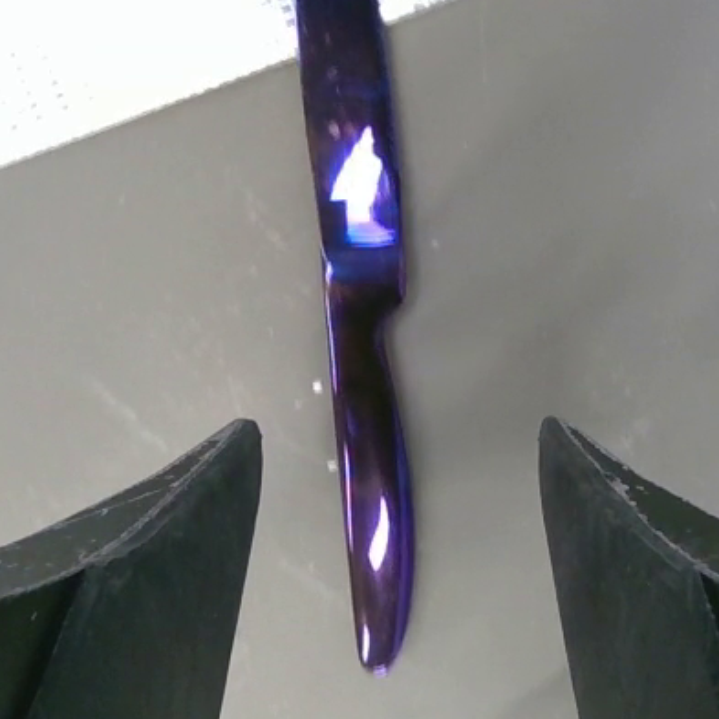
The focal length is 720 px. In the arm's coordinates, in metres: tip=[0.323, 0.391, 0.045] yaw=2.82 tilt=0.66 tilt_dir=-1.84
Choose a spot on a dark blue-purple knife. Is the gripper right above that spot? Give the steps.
Dark blue-purple knife: pixel (337, 15)
Spot straight below the gripper: (404, 398)
Error right in the picture ≈ -0.014 m
Error up in the picture ≈ 0.085 m
Picture right, in the arm's axes = (cos(yaw), sin(yaw)) = (cos(2.82), sin(2.82)) = (-0.949, 0.316)
Picture up, in the arm's axes = (-sin(yaw), cos(yaw)) = (-0.316, -0.949)
Move = error right × picture right + error up × picture up = -0.014 × (-0.949, 0.316) + 0.085 × (-0.316, -0.949) = (-0.014, -0.085) m
Target = tip + move = (0.323, 0.391) + (-0.014, -0.085) = (0.309, 0.306) m
Length of the move = √((-0.014)² + (-0.085)²) = 0.086 m
Lined up (within 0.02 m)? 0.086 ≥ 0.02, so no
